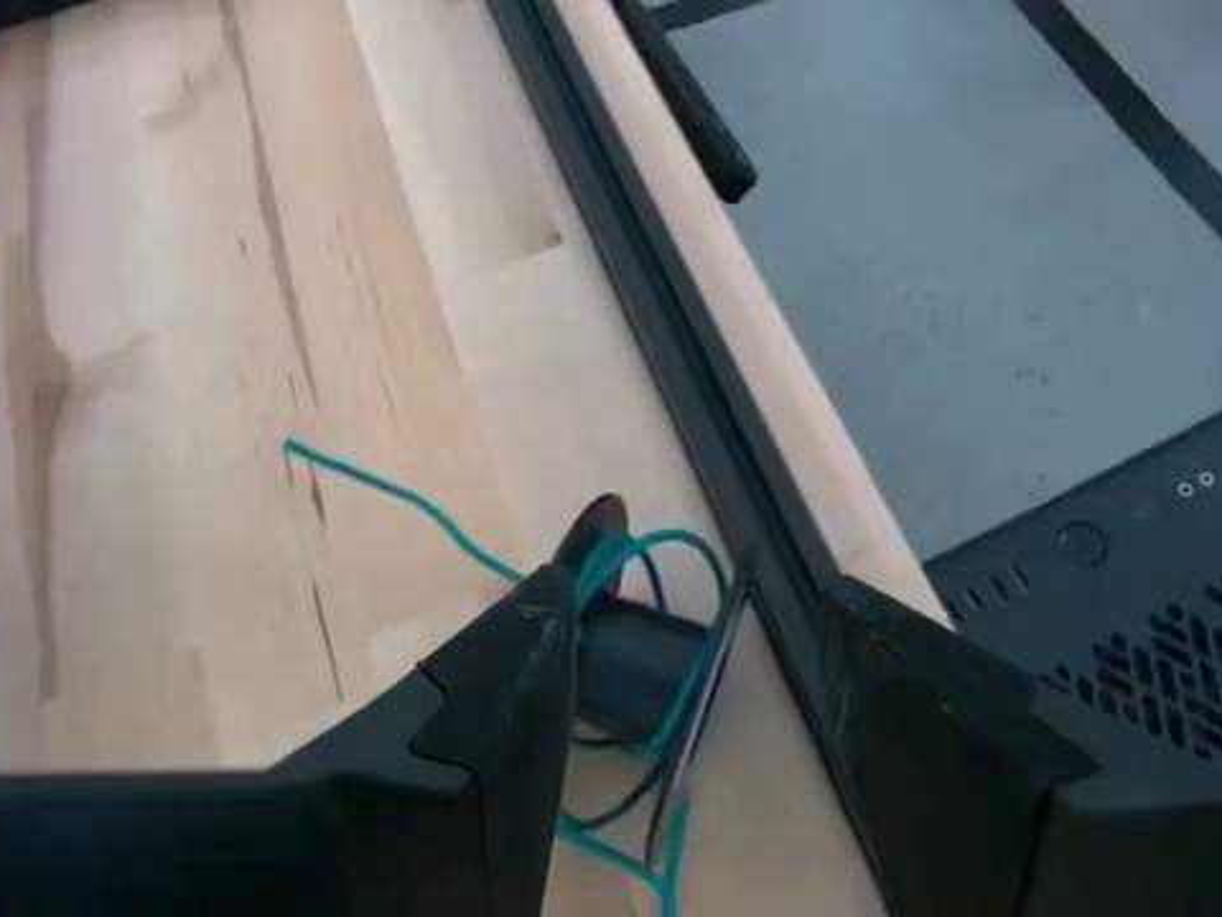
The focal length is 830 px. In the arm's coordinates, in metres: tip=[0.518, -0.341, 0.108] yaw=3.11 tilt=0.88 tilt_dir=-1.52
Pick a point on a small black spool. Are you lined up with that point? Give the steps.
Small black spool: pixel (635, 668)
Spot straight below the gripper: (709, 717)
Gap right in the image ≈ -0.014 m
Gap up in the image ≈ 0.009 m
Image right, in the arm's axes = (cos(yaw), sin(yaw)) = (cos(3.11), sin(3.11)) = (-1.000, 0.032)
Image up, in the arm's axes = (-sin(yaw), cos(yaw)) = (-0.032, -1.000)
Move = gap right × image right + gap up × image up = -0.014 × (-1.000, 0.032) + 0.009 × (-0.032, -1.000) = (0.014, -0.009) m
Target = tip + move = (0.518, -0.341) + (0.014, -0.009) = (0.532, -0.350) m
Distance to move = √(0.014² + (-0.009)²) = 0.017 m
Lined up (within 0.02 m)? 0.017 < 0.02, so yes
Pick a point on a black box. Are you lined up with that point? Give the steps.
Black box: pixel (1185, 612)
Spot straight below the gripper: (709, 717)
Gap right in the image ≈ 0.218 m
Gap up in the image ≈ 0.086 m
Image right, in the arm's axes = (cos(yaw), sin(yaw)) = (cos(3.11), sin(3.11)) = (-1.000, 0.032)
Image up, in the arm's axes = (-sin(yaw), cos(yaw)) = (-0.032, -1.000)
Move = gap right × image right + gap up × image up = 0.218 × (-1.000, 0.032) + 0.086 × (-0.032, -1.000) = (-0.221, -0.079) m
Target = tip + move = (0.518, -0.341) + (-0.221, -0.079) = (0.297, -0.420) m
Distance to move = √((-0.221)² + (-0.079)²) = 0.235 m
Lined up (within 0.02 m)? 0.235 ≥ 0.02, so no
